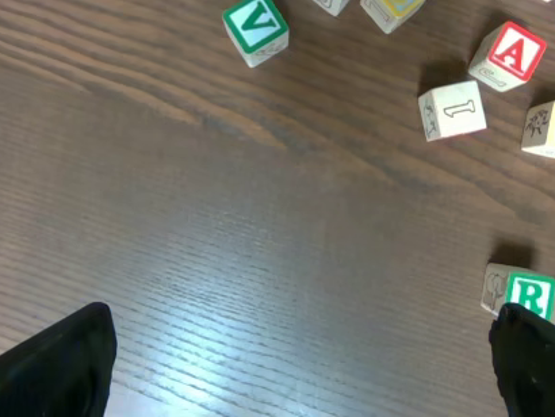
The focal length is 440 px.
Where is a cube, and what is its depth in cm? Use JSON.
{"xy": [256, 25], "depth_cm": 26.1}
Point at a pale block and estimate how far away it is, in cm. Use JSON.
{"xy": [451, 104], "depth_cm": 26.4}
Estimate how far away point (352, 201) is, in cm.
29.2
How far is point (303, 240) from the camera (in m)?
0.29
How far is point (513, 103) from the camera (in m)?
0.30
